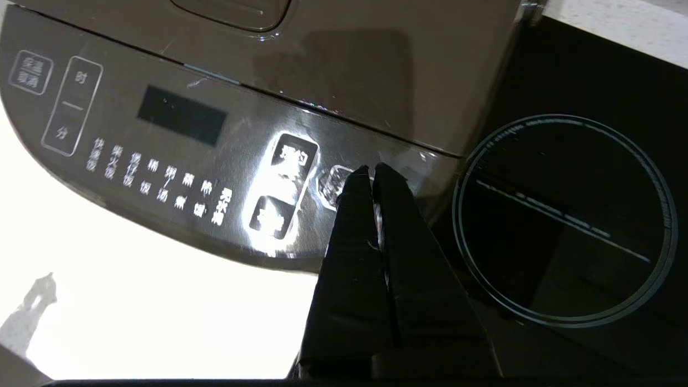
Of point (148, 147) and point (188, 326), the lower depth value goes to point (148, 147).
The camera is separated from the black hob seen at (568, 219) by 30.0 cm.
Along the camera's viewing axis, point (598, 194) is 30.0 cm out.
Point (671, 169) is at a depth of 29.5 cm.
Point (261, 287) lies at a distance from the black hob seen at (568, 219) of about 27.4 cm.
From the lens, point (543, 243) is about 30.0 cm away.
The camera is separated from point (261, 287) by 32.6 cm.
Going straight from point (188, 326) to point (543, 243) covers 32.7 cm.
